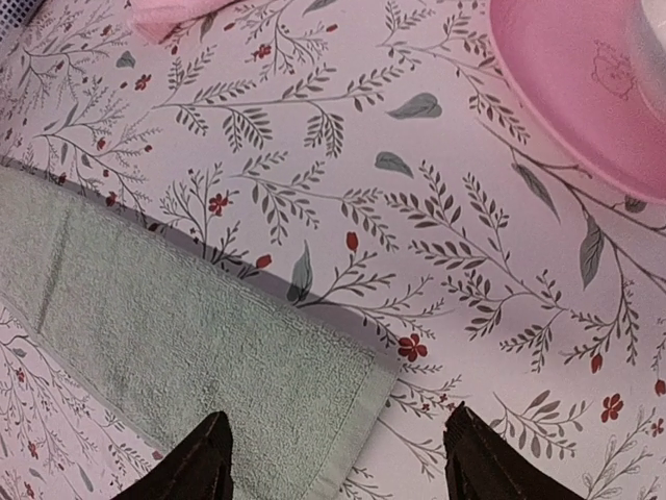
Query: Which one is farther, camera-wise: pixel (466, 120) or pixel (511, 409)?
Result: pixel (466, 120)
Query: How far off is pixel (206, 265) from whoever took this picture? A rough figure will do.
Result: 8 in
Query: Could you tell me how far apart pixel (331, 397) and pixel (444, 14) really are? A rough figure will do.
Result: 10 in
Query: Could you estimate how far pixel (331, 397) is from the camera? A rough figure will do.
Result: 7 in
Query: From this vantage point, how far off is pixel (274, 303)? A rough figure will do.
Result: 7 in
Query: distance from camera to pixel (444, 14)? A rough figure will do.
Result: 8 in
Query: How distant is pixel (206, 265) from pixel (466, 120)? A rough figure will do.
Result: 7 in
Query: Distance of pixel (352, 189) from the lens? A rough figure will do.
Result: 8 in
